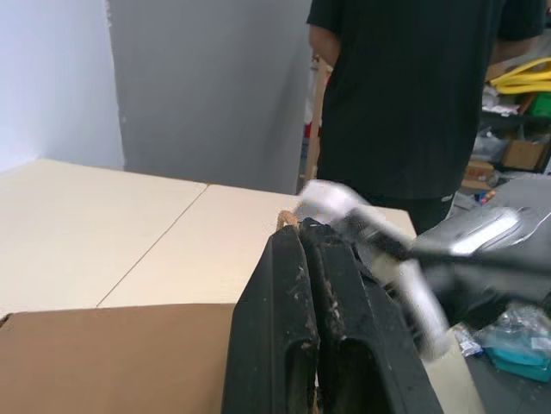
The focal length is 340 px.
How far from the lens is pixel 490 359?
107.0 centimetres

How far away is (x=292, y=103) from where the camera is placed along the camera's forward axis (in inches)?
38.08

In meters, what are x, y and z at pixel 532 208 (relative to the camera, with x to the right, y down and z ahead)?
(0.149, 0.000, 0.196)

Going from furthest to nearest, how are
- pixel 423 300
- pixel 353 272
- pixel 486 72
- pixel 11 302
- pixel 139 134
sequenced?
pixel 139 134
pixel 486 72
pixel 11 302
pixel 423 300
pixel 353 272

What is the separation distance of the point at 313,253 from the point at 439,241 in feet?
0.485

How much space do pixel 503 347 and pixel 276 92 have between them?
105.0cm

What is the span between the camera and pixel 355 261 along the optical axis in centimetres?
7.1

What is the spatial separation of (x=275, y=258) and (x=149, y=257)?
1.321 ft

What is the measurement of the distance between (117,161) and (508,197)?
950mm

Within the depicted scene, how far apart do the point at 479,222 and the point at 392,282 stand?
0.079 m

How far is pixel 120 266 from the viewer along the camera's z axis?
0.414 metres

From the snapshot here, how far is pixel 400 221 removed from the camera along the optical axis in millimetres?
581

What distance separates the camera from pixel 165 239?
0.476 m

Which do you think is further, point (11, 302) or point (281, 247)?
point (11, 302)

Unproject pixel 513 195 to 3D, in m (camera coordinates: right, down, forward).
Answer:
(0.148, -0.008, 0.210)

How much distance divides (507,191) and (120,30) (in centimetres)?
92.1

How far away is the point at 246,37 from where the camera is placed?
0.868 m

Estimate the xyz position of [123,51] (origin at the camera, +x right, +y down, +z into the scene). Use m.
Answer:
(-0.389, -0.397, 0.852)

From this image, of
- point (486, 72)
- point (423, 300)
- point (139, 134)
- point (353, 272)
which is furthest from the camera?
point (139, 134)

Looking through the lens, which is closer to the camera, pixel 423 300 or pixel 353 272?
pixel 353 272

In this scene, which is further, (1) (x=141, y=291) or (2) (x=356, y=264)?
(1) (x=141, y=291)

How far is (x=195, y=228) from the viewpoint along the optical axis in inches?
19.90

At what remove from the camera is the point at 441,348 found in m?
0.156
